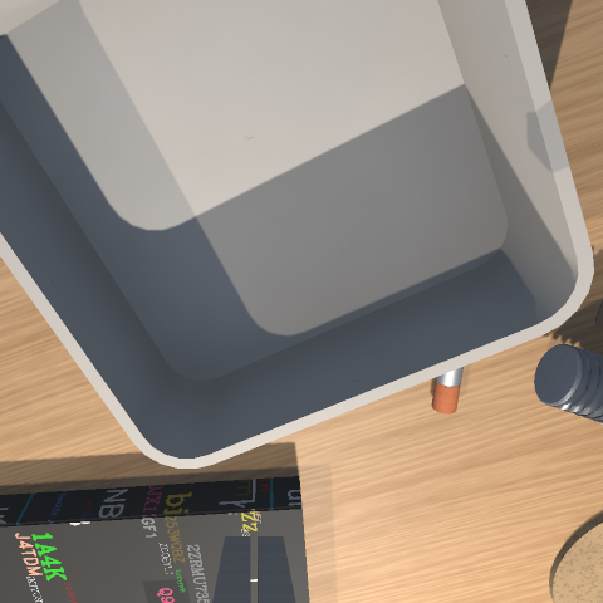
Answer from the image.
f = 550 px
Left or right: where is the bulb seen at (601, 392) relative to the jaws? right
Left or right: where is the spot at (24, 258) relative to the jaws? left
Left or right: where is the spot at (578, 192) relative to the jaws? right
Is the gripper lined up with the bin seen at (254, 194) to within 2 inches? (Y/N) Y.
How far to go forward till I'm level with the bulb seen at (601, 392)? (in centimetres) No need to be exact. 11
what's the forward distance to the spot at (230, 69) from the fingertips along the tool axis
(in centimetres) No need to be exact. 14
